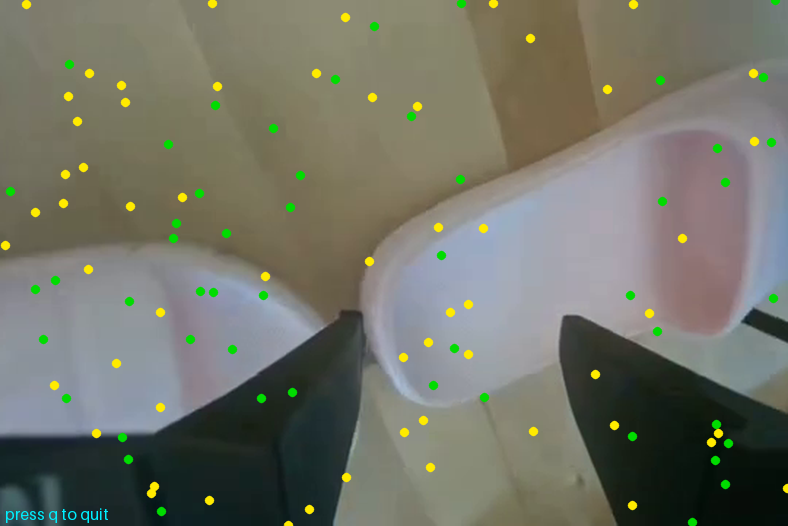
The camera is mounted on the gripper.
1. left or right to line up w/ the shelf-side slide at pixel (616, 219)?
right
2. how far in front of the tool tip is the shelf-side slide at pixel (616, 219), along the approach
0.110 m
